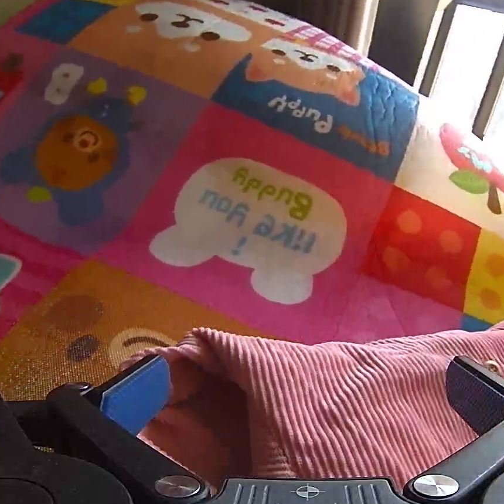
**distance camera the pink square @ [244, 197]**
Close to 37.9 centimetres.

**Estimate the camera's range to the blue square @ [65, 17].**
It's about 41.4 centimetres away.

**Width across the pink square @ [244, 197], please.**
It's about 19.2 centimetres across.

